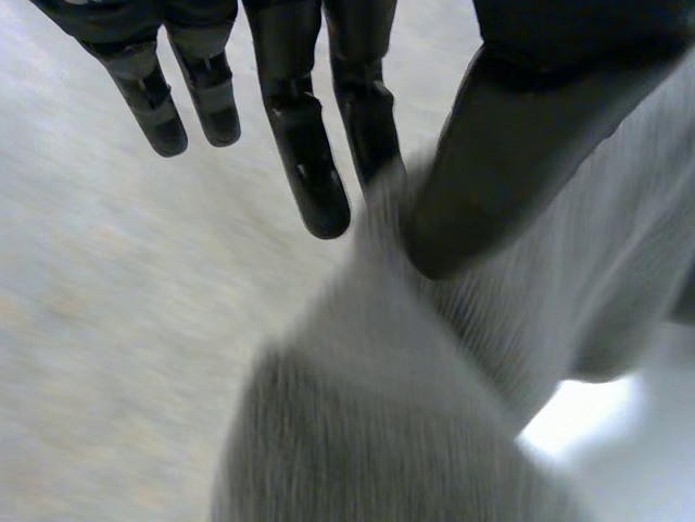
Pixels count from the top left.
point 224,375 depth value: 59.9 cm.
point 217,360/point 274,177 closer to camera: Point 217,360.
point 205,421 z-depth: 57.7 cm.
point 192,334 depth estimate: 59.4 cm.
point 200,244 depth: 62.5 cm.
